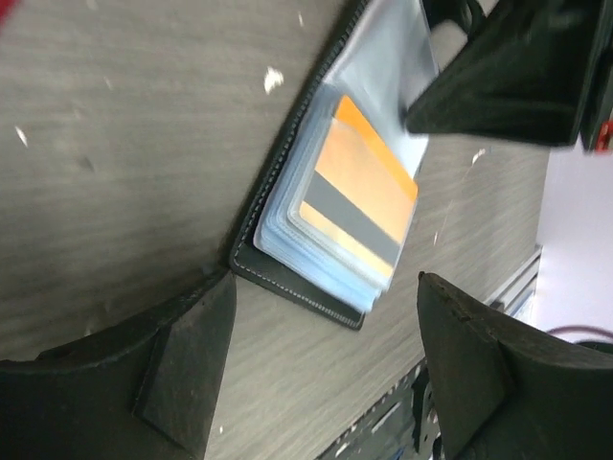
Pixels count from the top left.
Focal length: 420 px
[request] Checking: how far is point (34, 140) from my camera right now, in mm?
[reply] 102 millimeters
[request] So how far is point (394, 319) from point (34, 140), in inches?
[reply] 8.6 inches
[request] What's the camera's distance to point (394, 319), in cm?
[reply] 26.6 centimeters
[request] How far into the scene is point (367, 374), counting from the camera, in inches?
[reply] 9.8 inches
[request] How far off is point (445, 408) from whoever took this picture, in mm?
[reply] 110 millimeters
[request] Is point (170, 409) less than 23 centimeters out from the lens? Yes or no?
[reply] Yes
